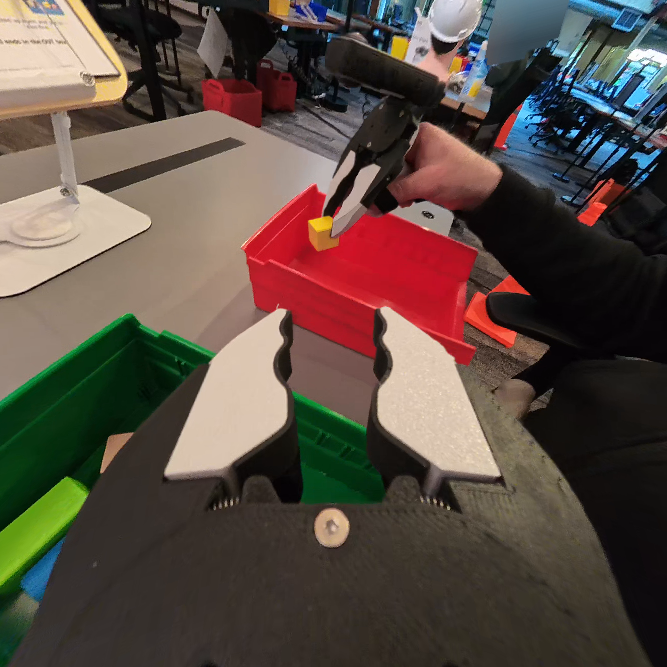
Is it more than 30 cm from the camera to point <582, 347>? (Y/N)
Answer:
Y
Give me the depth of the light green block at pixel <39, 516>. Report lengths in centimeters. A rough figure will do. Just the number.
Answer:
20
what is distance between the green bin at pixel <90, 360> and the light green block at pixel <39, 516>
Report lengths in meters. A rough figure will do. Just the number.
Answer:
0.11
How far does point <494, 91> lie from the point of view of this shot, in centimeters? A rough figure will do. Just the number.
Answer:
175
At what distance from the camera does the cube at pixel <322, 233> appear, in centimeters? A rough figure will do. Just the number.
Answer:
35
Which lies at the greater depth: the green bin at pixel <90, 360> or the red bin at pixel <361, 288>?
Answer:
red bin
